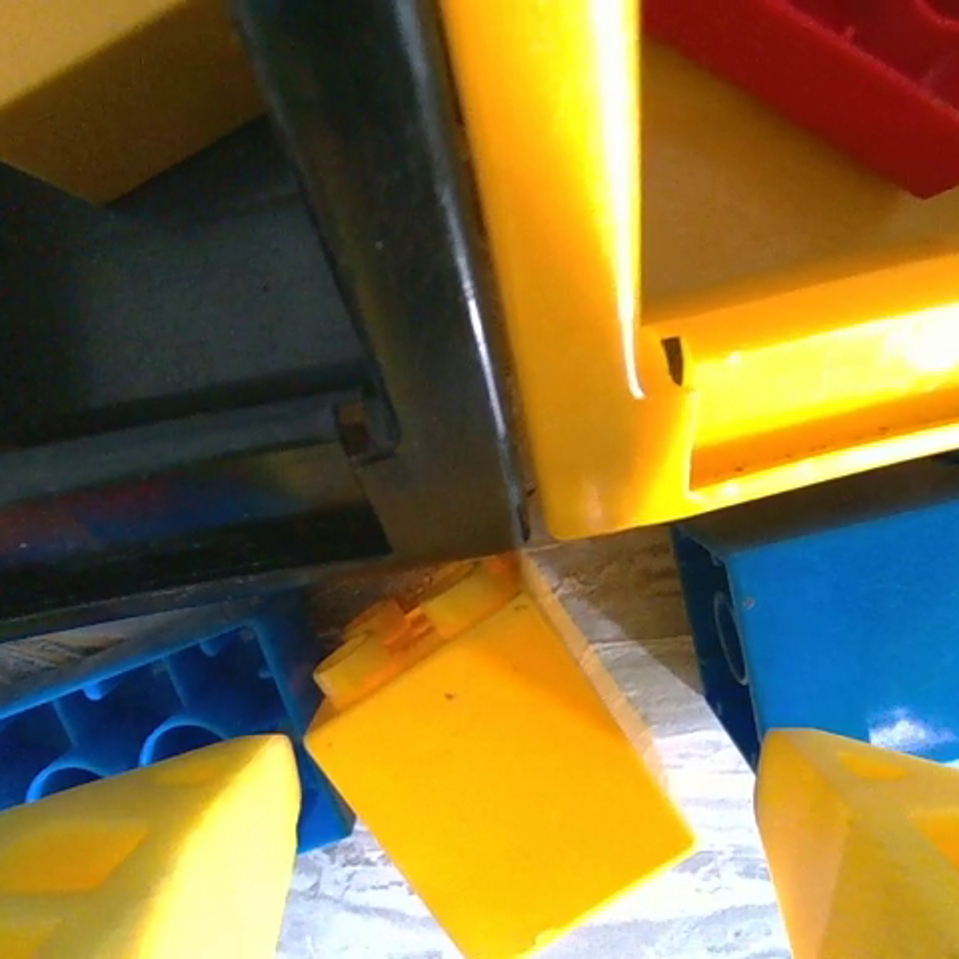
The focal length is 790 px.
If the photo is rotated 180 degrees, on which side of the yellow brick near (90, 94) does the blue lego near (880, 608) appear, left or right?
Left.
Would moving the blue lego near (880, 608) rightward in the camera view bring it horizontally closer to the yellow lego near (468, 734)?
No.
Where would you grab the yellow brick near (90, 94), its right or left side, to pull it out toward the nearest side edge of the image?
Left.
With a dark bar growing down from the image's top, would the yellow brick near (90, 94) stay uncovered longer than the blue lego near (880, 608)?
No.
